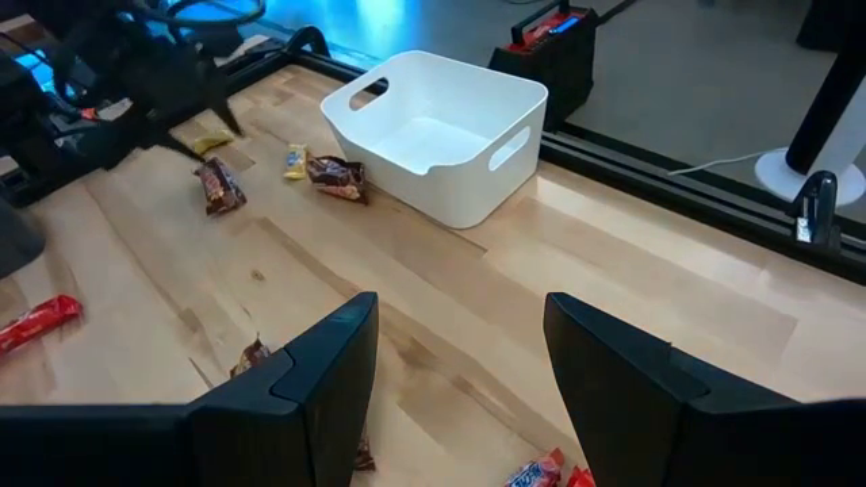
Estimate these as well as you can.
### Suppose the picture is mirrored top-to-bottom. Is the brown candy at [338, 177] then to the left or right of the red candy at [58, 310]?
right

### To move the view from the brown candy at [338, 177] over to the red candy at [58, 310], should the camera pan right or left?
left

